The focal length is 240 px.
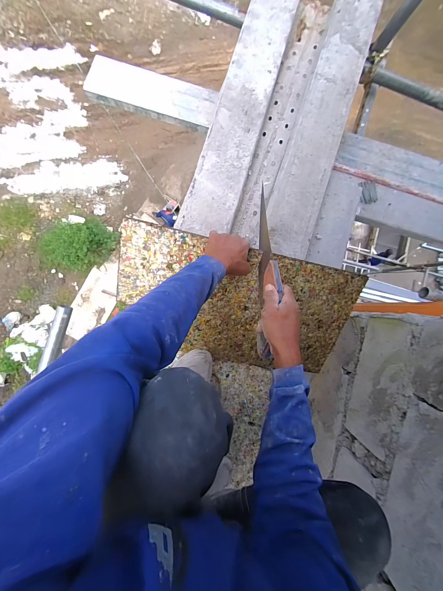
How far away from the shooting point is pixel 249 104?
0.738 m

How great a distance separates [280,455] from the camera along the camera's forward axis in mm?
342

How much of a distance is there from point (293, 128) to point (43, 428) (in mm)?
977

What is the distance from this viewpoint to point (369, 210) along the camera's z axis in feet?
3.019

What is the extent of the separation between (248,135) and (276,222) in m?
0.284

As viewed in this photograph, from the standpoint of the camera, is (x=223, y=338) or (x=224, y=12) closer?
(x=223, y=338)

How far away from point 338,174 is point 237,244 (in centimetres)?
66.7

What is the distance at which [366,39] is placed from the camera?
78.3 cm

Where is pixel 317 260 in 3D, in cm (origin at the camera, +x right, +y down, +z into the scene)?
(33.1, -12.1, 82.2)

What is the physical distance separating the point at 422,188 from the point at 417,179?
1.61 inches

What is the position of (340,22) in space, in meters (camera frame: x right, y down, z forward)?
(0.381, -0.876, 0.767)

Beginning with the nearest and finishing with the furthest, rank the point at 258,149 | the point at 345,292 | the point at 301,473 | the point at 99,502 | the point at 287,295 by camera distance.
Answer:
the point at 99,502 < the point at 301,473 < the point at 287,295 < the point at 345,292 < the point at 258,149

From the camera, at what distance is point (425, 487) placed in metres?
0.525

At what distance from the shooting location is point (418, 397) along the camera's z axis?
609mm

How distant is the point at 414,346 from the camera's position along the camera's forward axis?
0.664m

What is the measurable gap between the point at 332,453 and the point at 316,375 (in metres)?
0.310

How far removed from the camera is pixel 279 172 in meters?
0.780

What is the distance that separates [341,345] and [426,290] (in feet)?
1.425

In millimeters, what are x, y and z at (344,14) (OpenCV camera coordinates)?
(396, -904, 769)

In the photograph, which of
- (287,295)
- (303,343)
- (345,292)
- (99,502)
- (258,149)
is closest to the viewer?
(99,502)

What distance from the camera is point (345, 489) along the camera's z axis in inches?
17.80

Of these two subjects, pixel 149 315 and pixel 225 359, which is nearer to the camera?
pixel 149 315

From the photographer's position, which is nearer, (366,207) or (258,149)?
(258,149)
